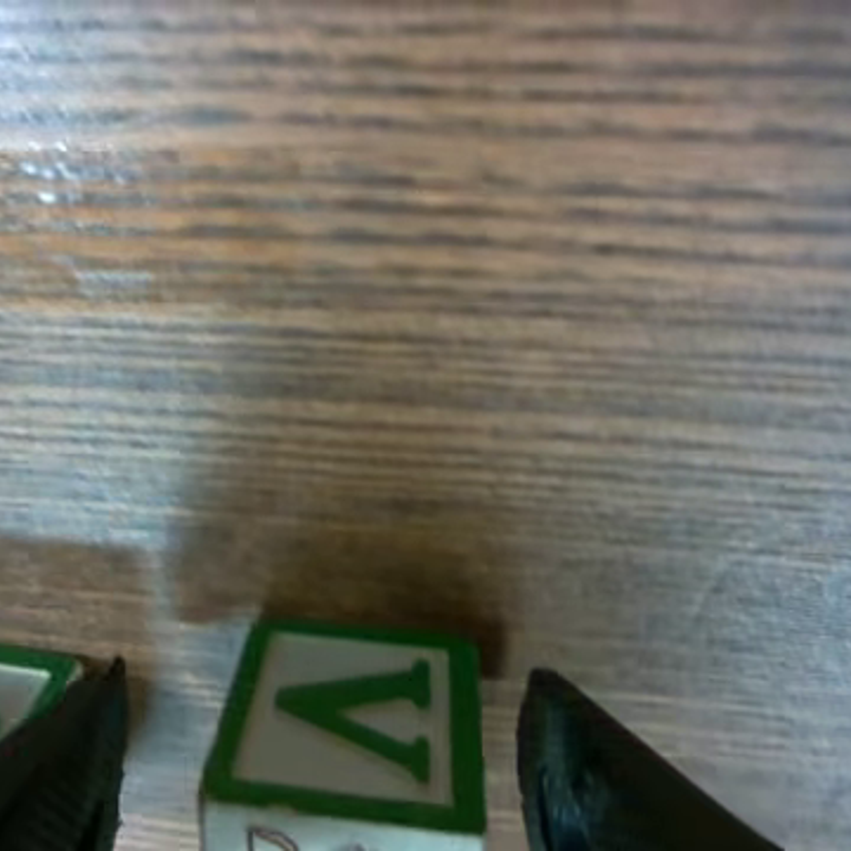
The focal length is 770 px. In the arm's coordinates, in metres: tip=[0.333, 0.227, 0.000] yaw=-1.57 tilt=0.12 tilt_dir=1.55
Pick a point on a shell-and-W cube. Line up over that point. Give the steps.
Shell-and-W cube: at (343, 769)
Where the gripper would land: (322, 705)
Error right in the image ≈ 0.004 m
Error up in the image ≈ 0.003 m
Image right, in the arm's axes = (cos(yaw), sin(yaw)) = (cos(-1.57), sin(-1.57)) = (0.001, -1.000)
Image up, in the arm's axes = (-sin(yaw), cos(yaw)) = (1.000, 0.001)
Move = error right × image right + error up × image up = 0.004 × (0.001, -1.000) + 0.003 × (1.000, 0.001) = (0.003, -0.004) m
Goal = tip + move = (0.333, 0.227) + (0.003, -0.004) = (0.336, 0.223) m
Distance to move = √(0.003² + (-0.004)²) = 0.005 m
Lined up already (within 0.02 m)? 0.005 < 0.02, so yes
